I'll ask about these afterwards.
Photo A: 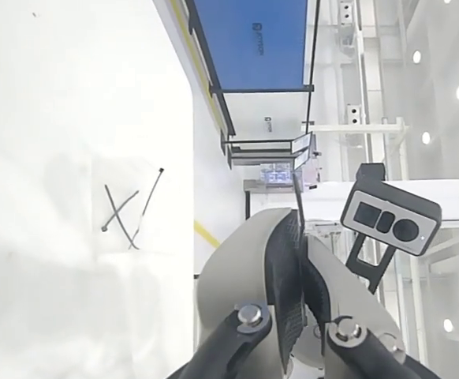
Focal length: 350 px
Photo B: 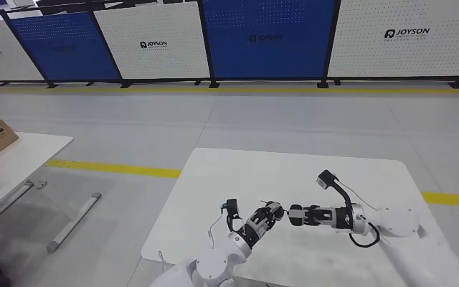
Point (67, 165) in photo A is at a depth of thirty-four centimetres.
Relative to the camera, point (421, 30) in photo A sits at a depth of three hundred seventy centimetres.
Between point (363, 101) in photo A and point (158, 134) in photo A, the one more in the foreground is point (158, 134) in photo A.
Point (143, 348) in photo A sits forty-eight centimetres from the camera.
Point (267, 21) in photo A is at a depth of two hundred nine centimetres.
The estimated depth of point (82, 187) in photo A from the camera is thirty-six centimetres.
